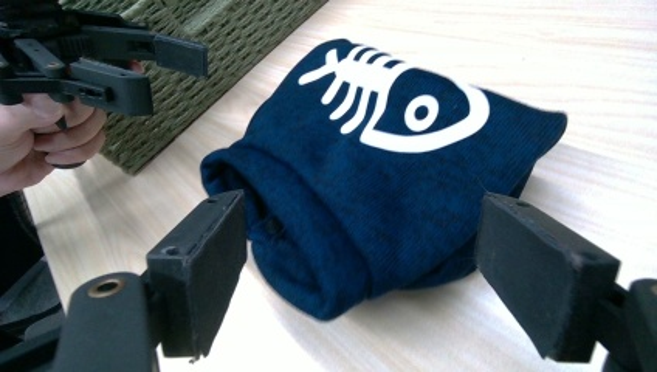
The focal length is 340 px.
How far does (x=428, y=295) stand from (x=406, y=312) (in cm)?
1.6

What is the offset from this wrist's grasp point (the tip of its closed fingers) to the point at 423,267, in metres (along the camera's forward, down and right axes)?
(0.049, 0.033, 0.037)

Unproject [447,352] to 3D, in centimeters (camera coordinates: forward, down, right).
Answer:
(17.2, 8.6, 6.1)

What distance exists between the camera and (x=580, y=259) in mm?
62

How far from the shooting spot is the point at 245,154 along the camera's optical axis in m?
0.23

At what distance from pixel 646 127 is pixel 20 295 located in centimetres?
161.5

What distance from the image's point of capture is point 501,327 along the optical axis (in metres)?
0.17

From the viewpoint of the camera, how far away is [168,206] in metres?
0.32

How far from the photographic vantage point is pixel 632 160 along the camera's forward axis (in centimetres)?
19.2

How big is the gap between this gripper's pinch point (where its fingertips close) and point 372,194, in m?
0.07

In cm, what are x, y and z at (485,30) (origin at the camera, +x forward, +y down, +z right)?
(29.9, -13.9, 14.1)

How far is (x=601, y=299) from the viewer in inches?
2.50

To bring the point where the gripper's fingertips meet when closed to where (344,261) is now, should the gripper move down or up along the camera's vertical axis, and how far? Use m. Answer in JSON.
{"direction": "down", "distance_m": 0.029}

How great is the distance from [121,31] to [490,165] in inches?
10.26

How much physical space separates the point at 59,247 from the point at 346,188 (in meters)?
0.34

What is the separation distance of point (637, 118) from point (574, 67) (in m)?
0.06

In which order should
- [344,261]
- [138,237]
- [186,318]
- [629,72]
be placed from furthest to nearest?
[138,237] > [629,72] > [344,261] > [186,318]

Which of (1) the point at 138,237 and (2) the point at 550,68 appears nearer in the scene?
(2) the point at 550,68

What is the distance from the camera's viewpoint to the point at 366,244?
0.16 m

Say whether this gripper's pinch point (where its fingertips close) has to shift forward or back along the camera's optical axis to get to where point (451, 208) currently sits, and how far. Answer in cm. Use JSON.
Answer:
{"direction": "forward", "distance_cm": 5.3}

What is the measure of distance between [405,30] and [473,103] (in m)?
0.20

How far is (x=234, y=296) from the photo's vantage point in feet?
0.78

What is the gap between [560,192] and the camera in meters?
0.20

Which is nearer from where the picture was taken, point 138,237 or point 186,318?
point 186,318

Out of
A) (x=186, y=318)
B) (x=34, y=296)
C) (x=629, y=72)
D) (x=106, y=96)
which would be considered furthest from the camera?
(x=34, y=296)

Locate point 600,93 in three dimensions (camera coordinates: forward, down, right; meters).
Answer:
(0.223, -0.061, 0.182)

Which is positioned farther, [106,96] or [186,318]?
[106,96]
